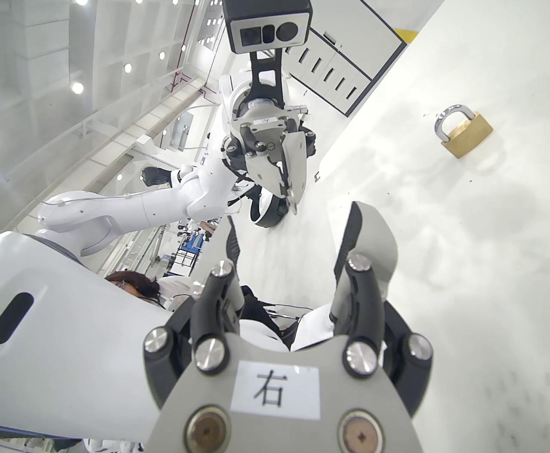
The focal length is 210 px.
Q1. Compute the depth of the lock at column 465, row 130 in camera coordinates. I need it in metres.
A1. 0.208 m

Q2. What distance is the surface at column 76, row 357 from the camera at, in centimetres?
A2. 25.4 cm

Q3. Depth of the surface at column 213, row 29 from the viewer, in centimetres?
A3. 471.5 cm

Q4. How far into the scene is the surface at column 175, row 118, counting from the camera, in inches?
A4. 202.7 in

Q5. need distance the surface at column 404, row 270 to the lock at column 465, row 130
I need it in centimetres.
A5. 16.9 cm

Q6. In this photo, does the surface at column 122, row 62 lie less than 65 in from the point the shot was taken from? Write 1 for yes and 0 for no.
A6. 0

